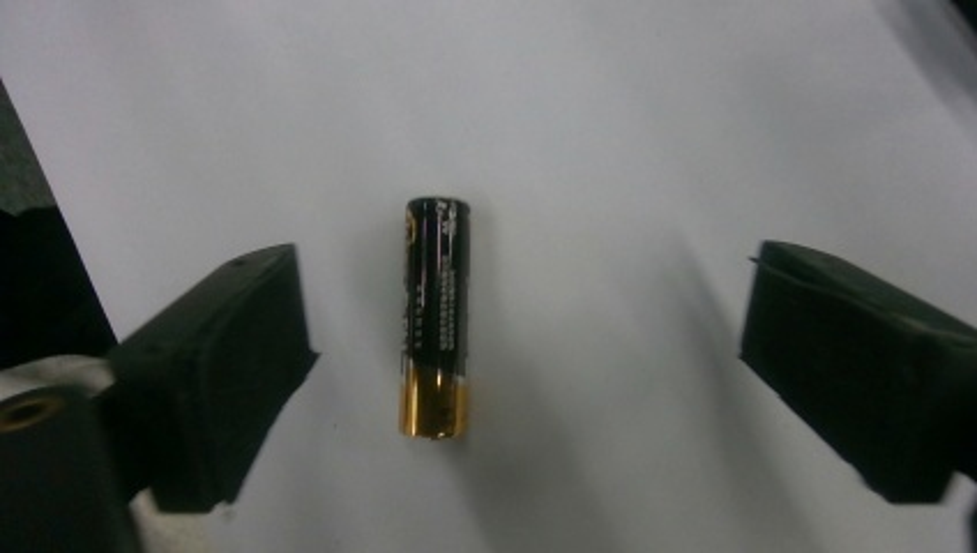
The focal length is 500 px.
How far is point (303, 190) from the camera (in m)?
0.119
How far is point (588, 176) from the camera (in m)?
0.115
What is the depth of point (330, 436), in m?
0.114
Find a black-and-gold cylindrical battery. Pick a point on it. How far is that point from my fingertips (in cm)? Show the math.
Where the fingertips would meet: at (527, 305), depth ≈ 11.2 cm
Black-and-gold cylindrical battery: at (436, 321), depth ≈ 10.3 cm
Ahead = object depth − fingertip depth = 10.3 − 11.2 = -0.9 cm
Right of the fingertips ≈ -1.9 cm
Down from the fingertips ≈ 0.3 cm
Distance = √(ahead² + right² + down²) = √((-0.9)² + (-1.9)² + 0.3²) = 2.1 cm
